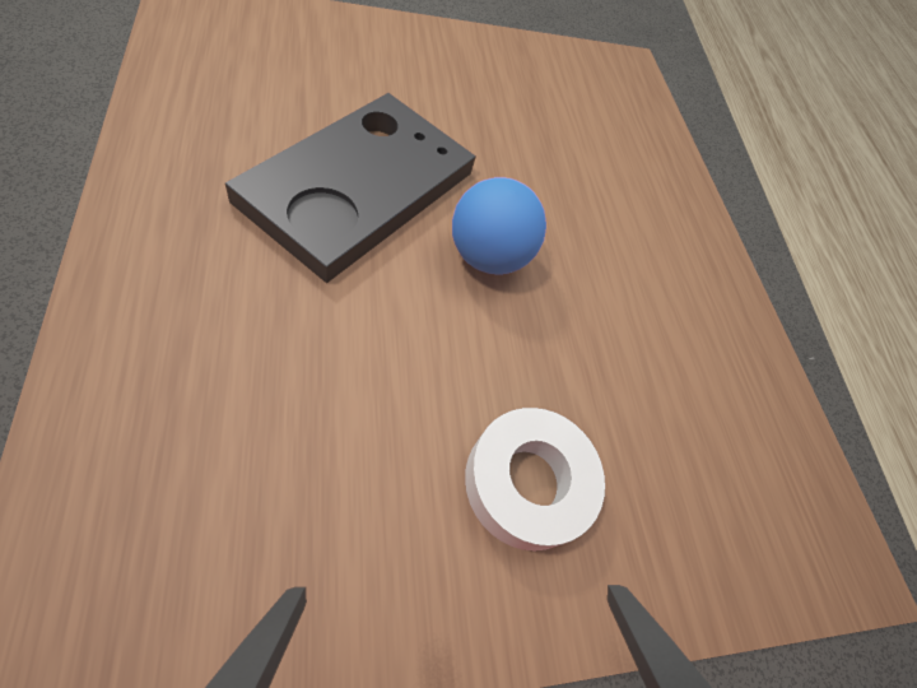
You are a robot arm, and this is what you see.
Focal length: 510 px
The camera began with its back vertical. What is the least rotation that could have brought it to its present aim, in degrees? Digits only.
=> 58
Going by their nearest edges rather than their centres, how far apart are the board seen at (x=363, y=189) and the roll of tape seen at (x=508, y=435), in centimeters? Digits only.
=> 13
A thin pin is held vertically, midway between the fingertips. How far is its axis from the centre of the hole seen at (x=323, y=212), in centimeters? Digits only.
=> 22
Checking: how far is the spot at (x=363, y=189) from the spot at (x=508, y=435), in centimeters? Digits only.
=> 18
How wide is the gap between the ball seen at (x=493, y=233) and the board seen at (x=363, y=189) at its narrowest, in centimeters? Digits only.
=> 3
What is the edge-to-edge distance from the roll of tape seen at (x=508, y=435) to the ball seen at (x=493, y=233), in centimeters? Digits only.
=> 9
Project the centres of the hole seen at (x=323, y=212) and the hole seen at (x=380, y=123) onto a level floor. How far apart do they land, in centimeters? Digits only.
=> 9
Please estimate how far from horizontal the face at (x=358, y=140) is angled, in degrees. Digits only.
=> 0
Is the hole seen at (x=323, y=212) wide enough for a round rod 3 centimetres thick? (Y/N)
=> Y
